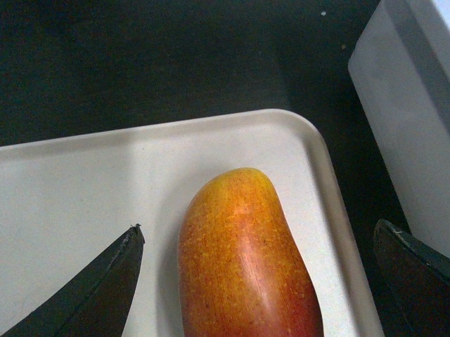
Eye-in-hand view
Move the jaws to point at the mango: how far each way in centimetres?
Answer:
0.3 centimeters left; 1.9 centimeters down
